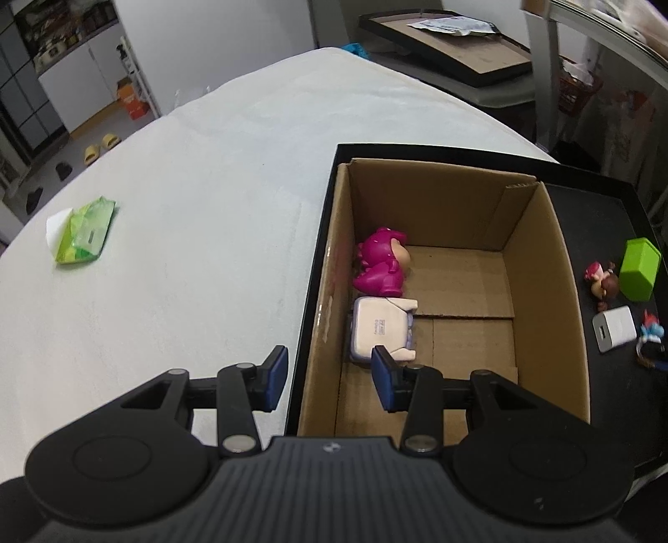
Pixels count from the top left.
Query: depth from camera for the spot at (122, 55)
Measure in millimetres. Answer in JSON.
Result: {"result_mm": 992}
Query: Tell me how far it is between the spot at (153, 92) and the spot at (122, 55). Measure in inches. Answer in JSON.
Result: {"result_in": 15.6}
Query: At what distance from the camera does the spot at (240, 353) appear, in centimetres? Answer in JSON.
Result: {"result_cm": 23.6}
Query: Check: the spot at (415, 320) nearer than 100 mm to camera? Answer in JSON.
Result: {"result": false}
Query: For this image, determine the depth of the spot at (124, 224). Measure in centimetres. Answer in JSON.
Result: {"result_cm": 34.2}
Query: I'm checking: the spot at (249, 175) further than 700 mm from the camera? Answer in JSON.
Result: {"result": false}
